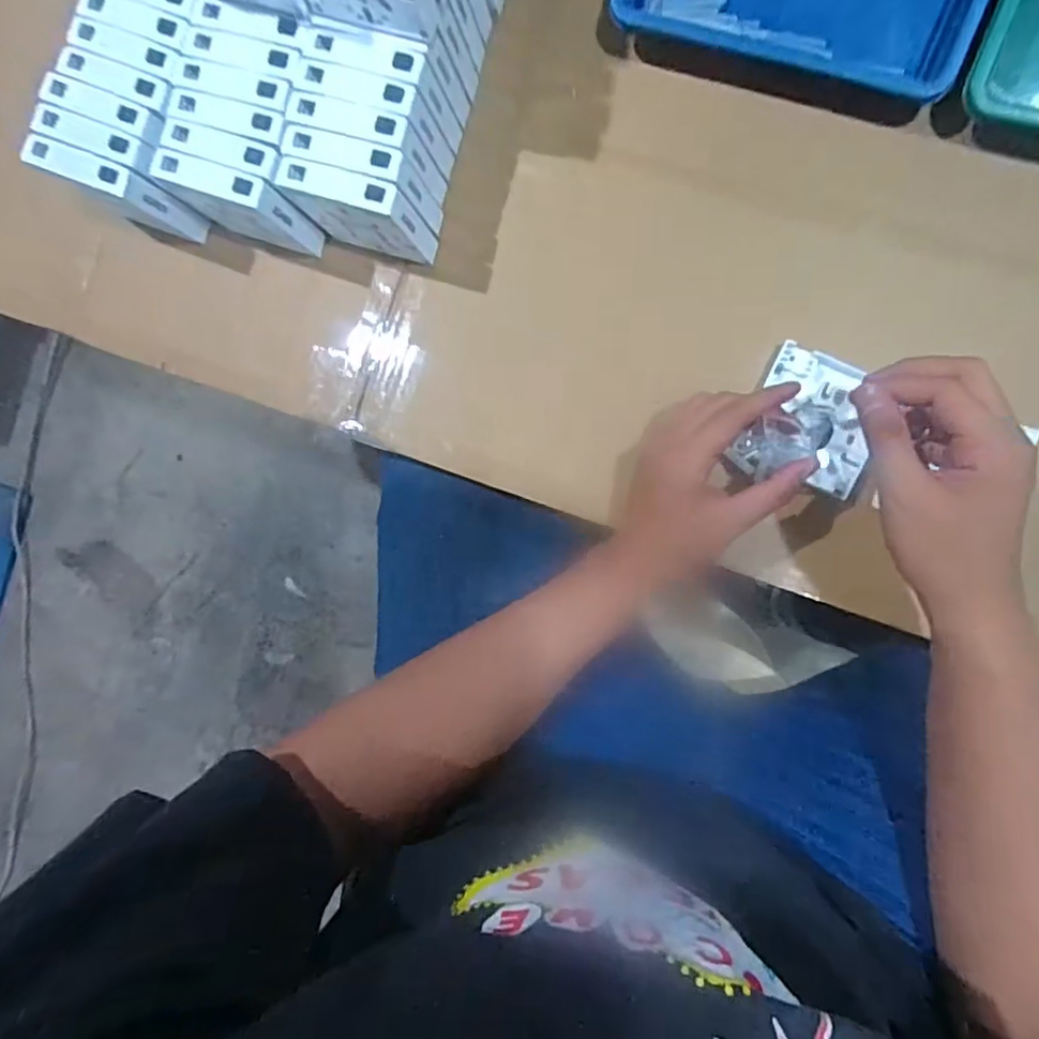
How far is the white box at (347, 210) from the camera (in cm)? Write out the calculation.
Opposite edges: (277, 187), (434, 232)
Physical size ~ 11.8 cm
Size in pixels = sqrt((434 - 277)**2 + (232 - 187)**2) = 163 px
Focal length ~ 630 px
Depth = focal length * physical size / size in pixels = 630 * 11.8 / 163 = 45.6 cm
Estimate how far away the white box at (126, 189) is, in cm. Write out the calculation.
Opposite edges: (25, 138), (207, 237)
Physical size ~ 15.8 cm
Size in pixels = sqrt((207 - 25)**2 + (237 - 138)**2) = 207 px
Depth = focal length * physical size / size in pixels = 630 * 15.8 / 207 = 48.1 cm
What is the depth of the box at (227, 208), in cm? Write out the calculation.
Opposite edges: (150, 171), (325, 235)
Physical size ~ 14.0 cm
Size in pixels = sqrt((325 - 150)**2 + (235 - 171)**2) = 186 px
Depth = focal length * physical size / size in pixels = 630 * 14.0 / 186 = 47.4 cm
